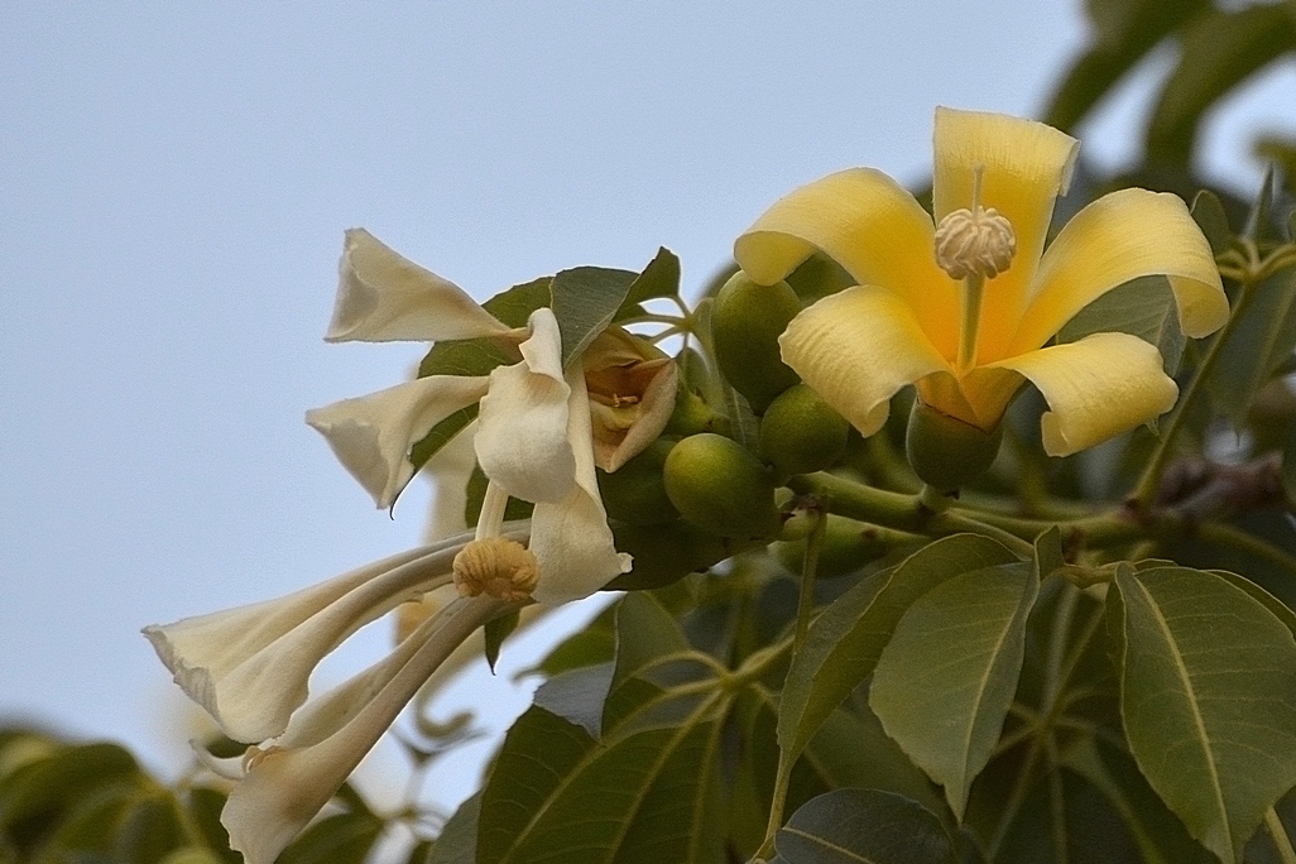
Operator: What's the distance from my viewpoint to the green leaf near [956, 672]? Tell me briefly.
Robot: Depth: 502 millimeters.
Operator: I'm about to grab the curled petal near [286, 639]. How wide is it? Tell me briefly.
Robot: Something like 22 millimeters.
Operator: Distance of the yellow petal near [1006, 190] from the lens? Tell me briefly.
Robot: Somewhere near 559 millimeters.
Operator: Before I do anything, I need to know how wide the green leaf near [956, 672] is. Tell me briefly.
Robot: Around 29 millimeters across.
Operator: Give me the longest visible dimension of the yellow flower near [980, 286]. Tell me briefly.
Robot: Around 112 millimeters long.
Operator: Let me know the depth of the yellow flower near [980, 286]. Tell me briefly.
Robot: 535 millimeters or so.
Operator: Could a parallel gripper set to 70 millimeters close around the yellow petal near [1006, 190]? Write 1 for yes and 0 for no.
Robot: 1
